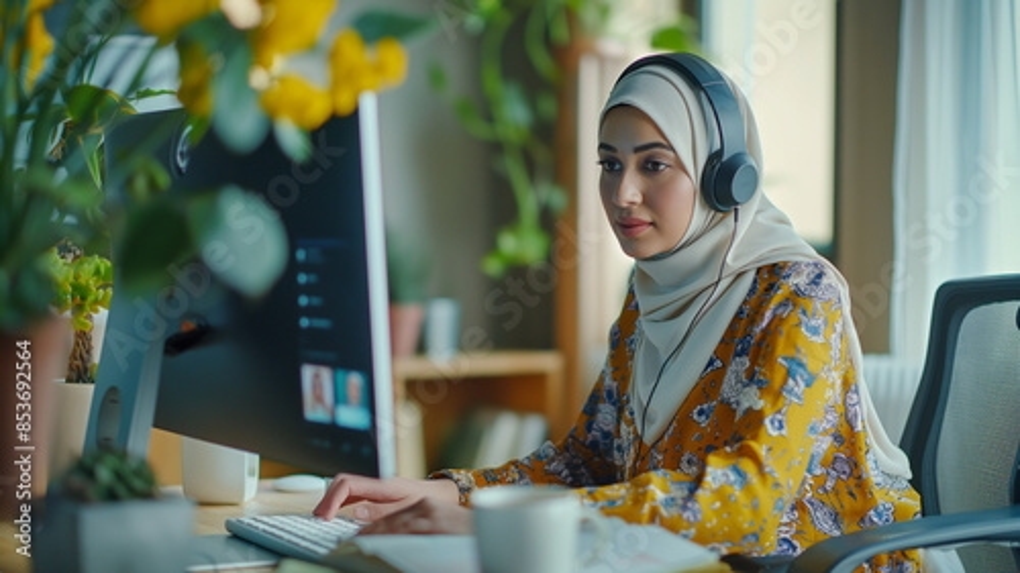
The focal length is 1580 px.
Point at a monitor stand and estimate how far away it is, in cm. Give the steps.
Position in the image: (129, 374)
Opposite edges: (115, 447), (143, 298)
Apparent span = √((143 − 115)² + (447 − 298)²) = 152 px
Real span ≈ 15.1 cm
Distance = focal length × real span ÷ apparent span = 1580 × 15.1 ÷ 152 = 157.0 cm
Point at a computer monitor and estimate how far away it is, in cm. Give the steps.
Position in the image: (270, 339)
Opposite edges: (233, 445), (368, 94)
Apparent span = √((368 − 233)² + (445 − 94)²) = 376 px
Real span ≈ 34.9 cm
Distance = focal length × real span ÷ apparent span = 1580 × 34.9 ÷ 376 = 146.7 cm
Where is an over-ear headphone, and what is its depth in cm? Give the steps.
Position in the image: (731, 131)
Opposite edges: (682, 54), (745, 200)
Apparent span = √((745 − 682)² + (200 − 54)²) = 159 px
Real span ≈ 20.4 cm
Distance = focal length × real span ÷ apparent span = 1580 × 20.4 ÷ 159 = 202.7 cm
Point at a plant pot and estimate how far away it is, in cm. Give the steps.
Position in the image: (68, 425)
Opposite edges: (58, 476), (76, 384)
Apparent span = √((76 − 58)² + (476 − 384)²) = 94 px
Real span ≈ 10.4 cm
Distance = focal length × real span ÷ apparent span = 1580 × 10.4 ÷ 94 = 174.8 cm
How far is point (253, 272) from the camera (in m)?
1.180
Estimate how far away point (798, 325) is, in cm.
184.0
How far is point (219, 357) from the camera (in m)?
1.564
